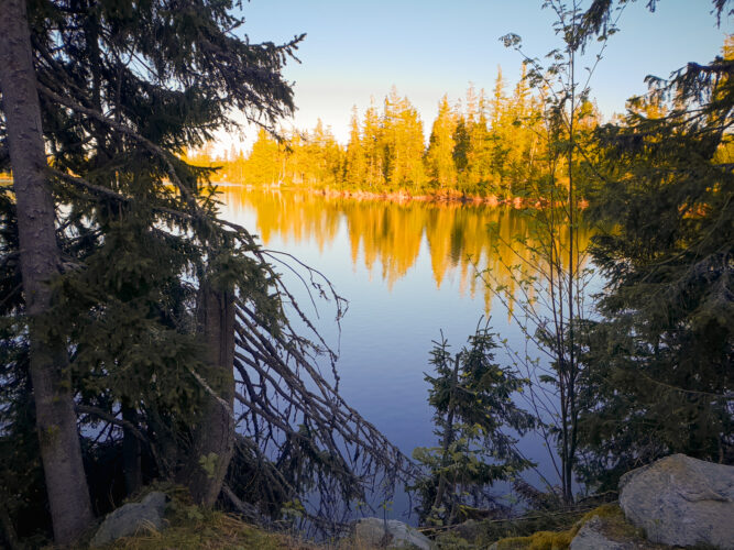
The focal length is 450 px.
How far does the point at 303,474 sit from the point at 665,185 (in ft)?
17.8

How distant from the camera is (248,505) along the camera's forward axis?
15.5ft

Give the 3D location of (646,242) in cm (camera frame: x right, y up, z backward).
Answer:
(347, 40, -552)

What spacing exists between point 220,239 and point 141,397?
1373mm

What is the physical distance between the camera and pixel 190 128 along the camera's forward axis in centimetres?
493

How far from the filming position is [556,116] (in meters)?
5.82

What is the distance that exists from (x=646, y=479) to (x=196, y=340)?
3.76 metres

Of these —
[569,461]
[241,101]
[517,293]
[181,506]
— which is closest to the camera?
[181,506]

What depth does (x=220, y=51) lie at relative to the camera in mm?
4211

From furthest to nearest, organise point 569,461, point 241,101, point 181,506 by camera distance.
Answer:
point 569,461
point 241,101
point 181,506

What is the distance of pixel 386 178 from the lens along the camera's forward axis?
66812 millimetres

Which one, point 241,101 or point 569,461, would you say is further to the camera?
point 569,461

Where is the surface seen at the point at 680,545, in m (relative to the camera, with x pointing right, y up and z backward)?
(2.09, -1.80, -2.97)

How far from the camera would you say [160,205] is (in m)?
3.94

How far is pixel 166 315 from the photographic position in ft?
14.8

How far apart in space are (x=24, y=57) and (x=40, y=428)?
3.05 meters

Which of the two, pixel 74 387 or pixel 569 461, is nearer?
pixel 74 387

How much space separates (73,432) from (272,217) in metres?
35.1

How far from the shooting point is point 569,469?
5762mm

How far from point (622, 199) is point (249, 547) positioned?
5.21m

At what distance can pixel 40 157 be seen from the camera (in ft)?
12.0

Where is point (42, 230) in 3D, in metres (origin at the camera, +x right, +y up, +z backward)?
(-2.68, 0.37, -3.67)

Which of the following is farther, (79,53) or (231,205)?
(231,205)
